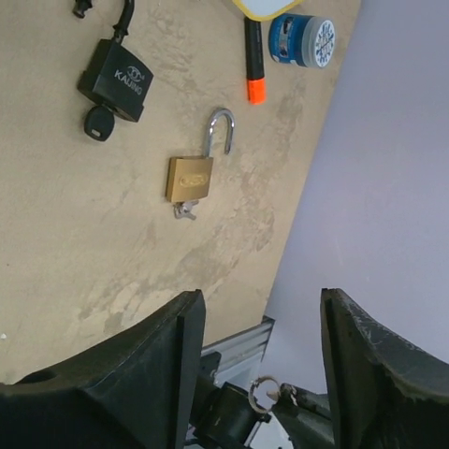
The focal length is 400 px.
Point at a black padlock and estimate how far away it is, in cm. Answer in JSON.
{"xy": [114, 81], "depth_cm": 32.9}
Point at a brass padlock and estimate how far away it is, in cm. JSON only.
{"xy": [192, 167], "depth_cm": 46.9}
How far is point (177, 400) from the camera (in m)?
0.105
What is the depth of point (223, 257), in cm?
61.9
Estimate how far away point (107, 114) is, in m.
0.341
